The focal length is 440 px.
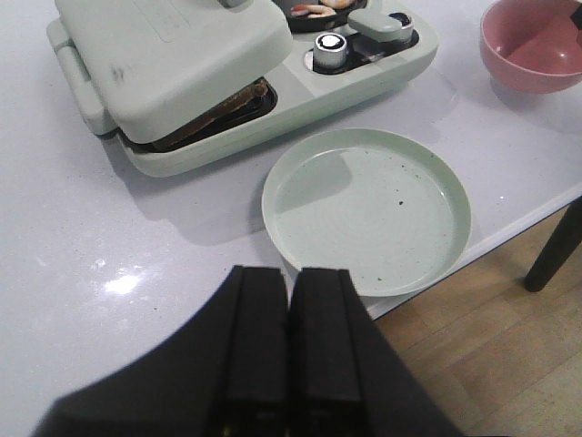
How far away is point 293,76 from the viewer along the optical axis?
44.1cm

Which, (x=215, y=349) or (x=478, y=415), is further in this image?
(x=478, y=415)

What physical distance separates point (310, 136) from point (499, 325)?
3.050 feet

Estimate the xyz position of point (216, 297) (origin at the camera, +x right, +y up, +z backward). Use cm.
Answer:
(-1.6, -2.1, -9.7)

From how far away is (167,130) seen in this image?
36.3 cm

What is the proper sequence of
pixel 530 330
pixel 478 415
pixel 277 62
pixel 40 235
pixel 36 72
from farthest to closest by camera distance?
pixel 530 330 → pixel 478 415 → pixel 36 72 → pixel 40 235 → pixel 277 62

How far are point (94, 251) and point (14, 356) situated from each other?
9.7 cm

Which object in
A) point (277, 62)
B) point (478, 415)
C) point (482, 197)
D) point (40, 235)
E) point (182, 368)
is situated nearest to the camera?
point (182, 368)

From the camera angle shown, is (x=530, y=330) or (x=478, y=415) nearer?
(x=478, y=415)

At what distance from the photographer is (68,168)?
1.468 feet

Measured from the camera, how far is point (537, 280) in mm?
1158

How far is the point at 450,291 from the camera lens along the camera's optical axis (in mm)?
1201

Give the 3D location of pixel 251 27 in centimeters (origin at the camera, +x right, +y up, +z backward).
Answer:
(-3.2, 13.7, -36.1)

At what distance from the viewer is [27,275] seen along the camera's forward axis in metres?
0.376

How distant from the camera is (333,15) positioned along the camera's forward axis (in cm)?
47.7

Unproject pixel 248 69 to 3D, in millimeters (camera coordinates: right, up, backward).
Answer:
(-35, 105, -366)

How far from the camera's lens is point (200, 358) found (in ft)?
0.247

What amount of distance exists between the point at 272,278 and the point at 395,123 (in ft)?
1.345

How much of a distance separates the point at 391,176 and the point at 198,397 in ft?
1.274

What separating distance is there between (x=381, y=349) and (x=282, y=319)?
2.1 cm

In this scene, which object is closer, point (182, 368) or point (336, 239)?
point (182, 368)

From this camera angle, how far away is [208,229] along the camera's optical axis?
1.326 feet
